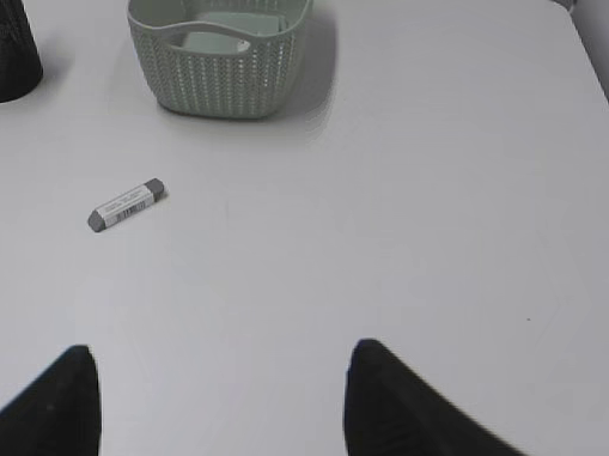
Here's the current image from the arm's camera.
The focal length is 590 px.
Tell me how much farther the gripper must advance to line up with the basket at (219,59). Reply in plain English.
The remaining forward travel before the fingers are even with the basket at (219,59) is 39.0 centimeters.
